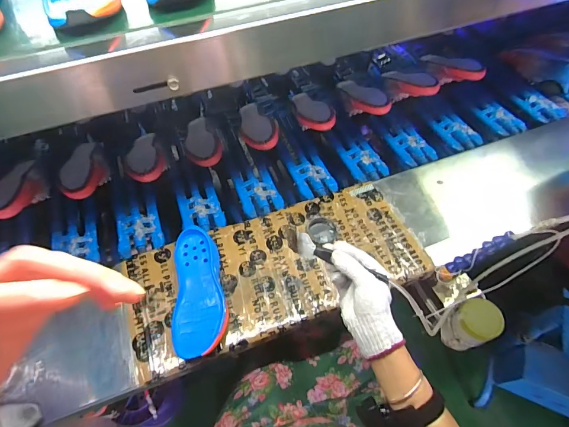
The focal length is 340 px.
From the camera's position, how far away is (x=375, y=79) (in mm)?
1042

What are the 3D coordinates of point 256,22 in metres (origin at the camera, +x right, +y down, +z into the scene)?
(-0.038, -0.258, 0.463)

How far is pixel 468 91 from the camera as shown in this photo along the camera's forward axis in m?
0.98

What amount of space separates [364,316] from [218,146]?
473 mm

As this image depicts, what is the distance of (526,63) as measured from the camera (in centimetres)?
105.0

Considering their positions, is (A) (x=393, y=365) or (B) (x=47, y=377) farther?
(B) (x=47, y=377)

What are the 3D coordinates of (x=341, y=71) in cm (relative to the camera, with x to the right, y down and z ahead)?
(18.1, -44.8, 108.6)

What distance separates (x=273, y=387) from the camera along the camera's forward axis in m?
0.62

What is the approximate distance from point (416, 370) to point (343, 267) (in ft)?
0.54

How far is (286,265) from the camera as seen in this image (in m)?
0.67

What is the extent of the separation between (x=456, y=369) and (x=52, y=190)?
1.34 m

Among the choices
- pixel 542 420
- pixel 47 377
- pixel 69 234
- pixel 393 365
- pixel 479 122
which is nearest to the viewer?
pixel 393 365

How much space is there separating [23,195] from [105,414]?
0.64 m

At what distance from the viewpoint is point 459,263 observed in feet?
2.04

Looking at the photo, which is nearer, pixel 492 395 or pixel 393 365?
pixel 393 365

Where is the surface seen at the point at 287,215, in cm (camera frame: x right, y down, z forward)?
(0.6, 0.4, 73.3)

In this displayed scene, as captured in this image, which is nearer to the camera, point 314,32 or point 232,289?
point 232,289

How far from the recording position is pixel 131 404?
39.67 inches

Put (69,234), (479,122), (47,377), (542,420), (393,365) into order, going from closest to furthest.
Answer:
(393,365) → (47,377) → (69,234) → (479,122) → (542,420)

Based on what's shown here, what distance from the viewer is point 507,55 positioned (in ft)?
3.63

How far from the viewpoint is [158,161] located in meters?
0.73

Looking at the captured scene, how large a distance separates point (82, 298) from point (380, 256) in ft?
2.00

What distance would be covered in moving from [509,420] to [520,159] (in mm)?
850
